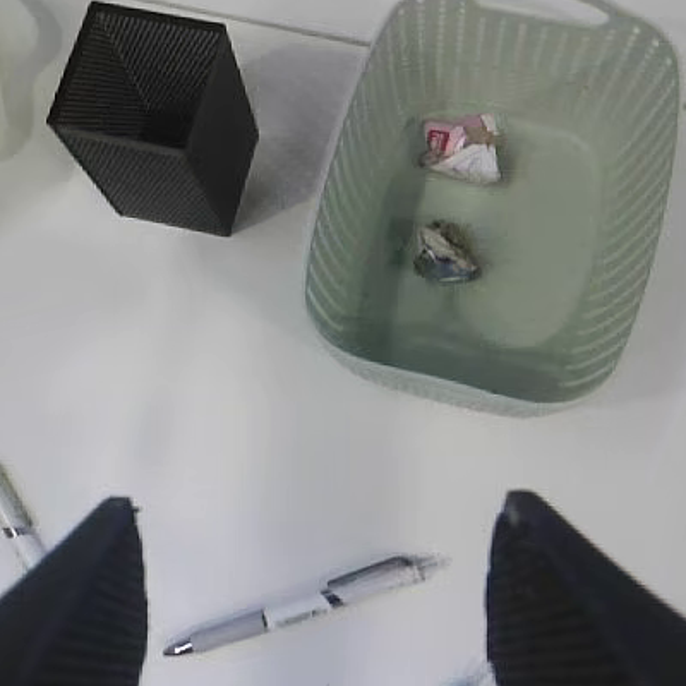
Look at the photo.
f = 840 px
<question>how far to strafe and how far to raise or lower to aim at the grey pen
Reply in plain English.</question>
<answer>Needs 1 mm left and 228 mm down to point at the grey pen.</answer>
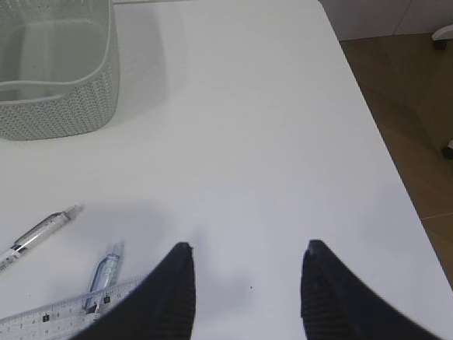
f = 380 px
<question>how far to strafe and how far to raise or lower to aim at the ruler seen at x=47, y=322
Reply in plain English.</question>
<answer>Needs 160 mm left and 168 mm down to point at the ruler seen at x=47, y=322.</answer>
